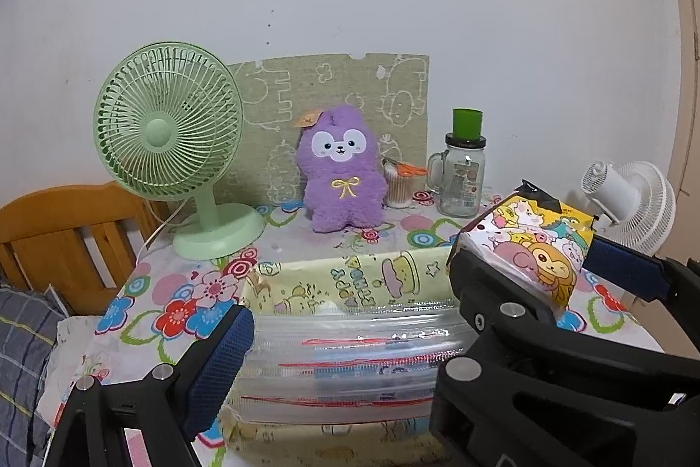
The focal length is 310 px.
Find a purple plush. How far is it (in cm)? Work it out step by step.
Location: (338, 154)
Edges: (306, 176), (376, 162)
Apparent span = sqrt((376 - 306)^2 + (176 - 162)^2) = 71 px
Actual span ≈ 12.0 cm
Depth = focal length * actual span / apparent span = 310 * 12.0 / 71 = 52.4 cm
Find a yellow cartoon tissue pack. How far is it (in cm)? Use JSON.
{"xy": [532, 237], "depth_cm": 11.4}
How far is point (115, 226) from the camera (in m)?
0.53
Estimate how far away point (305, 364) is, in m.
0.10
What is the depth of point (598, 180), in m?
0.56
